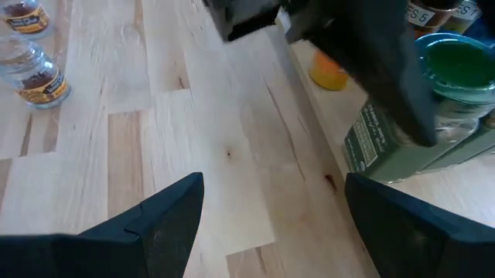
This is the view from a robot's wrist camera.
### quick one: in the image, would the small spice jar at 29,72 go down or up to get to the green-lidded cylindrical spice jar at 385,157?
Down

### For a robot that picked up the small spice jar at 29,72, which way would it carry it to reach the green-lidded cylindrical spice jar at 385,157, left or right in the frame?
Right

